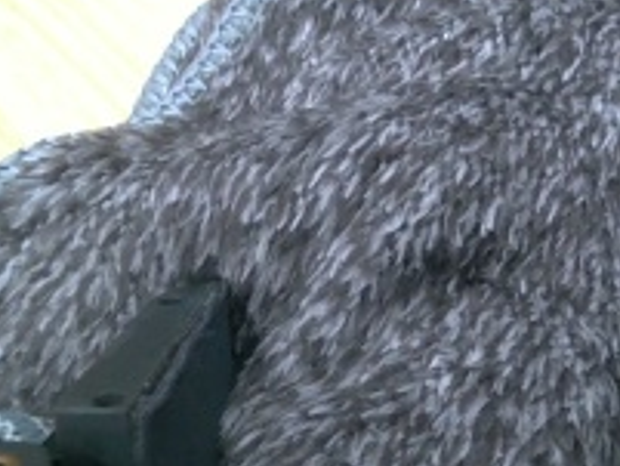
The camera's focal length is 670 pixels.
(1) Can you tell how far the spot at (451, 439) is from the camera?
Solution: around 3.1 inches
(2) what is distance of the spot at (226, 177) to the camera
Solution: around 3.7 inches
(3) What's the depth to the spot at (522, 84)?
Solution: around 4.2 inches
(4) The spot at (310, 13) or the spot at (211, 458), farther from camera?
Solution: the spot at (310, 13)
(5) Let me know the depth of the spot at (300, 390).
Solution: around 3.3 inches
